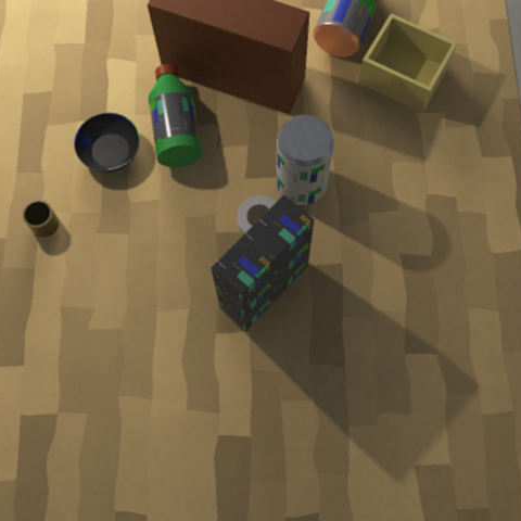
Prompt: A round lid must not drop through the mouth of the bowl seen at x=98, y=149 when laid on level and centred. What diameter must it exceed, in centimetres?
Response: 8.3 cm

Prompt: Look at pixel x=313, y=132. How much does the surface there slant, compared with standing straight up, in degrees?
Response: 90°

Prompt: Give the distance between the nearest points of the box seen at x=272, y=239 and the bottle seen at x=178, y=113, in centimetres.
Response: 15.3 cm

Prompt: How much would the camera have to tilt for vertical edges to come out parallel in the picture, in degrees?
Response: 70°

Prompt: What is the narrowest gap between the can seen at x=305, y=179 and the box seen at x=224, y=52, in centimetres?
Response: 7.0 cm

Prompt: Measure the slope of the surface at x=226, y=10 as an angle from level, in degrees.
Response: 0°

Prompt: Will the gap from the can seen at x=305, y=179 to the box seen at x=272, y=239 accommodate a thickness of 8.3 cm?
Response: no

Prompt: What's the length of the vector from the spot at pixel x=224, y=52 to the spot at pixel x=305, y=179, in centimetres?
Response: 19.4 cm

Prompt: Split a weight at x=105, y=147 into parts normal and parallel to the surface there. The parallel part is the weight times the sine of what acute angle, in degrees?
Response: 0°

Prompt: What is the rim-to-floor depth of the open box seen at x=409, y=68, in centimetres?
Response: 5.0 cm

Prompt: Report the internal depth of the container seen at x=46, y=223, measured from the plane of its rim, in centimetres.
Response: 3.1 cm

